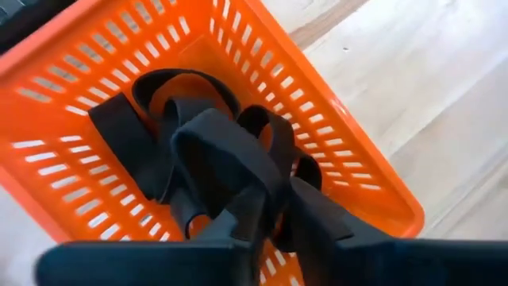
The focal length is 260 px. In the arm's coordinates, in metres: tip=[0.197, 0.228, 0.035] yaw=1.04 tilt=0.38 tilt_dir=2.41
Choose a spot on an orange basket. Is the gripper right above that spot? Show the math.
Orange basket: at (109, 40)
Where the gripper would land: (279, 190)
Error right in the picture ≈ -0.071 m
Error up in the picture ≈ 0.062 m
Picture right, in the arm's axes = (cos(yaw), sin(yaw)) = (cos(1.04), sin(1.04)) = (0.506, 0.862)
Picture up, in the arm's axes = (-sin(yaw), cos(yaw)) = (-0.862, 0.506)
Move = error right * picture right + error up * picture up = -0.071 * (0.506, 0.862) + 0.062 * (-0.862, 0.506) = (-0.089, -0.030) m
New position = tip + move = (0.197, 0.228) + (-0.089, -0.030) = (0.108, 0.198) m
Length of the move = sqrt((-0.089)^2 + (-0.030)^2) = 0.094 m
Lined up (within 0.02 m)? 0.094 >= 0.02, so no
